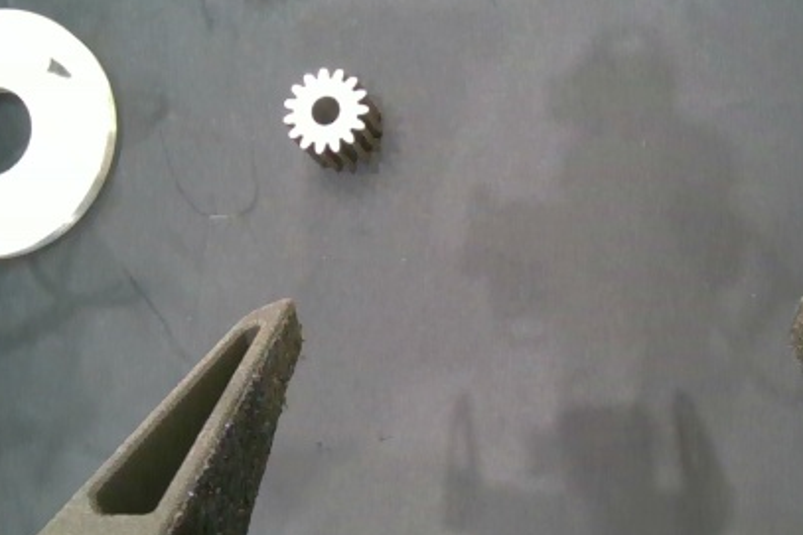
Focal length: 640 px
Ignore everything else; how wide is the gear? About 4.0 centimetres across.
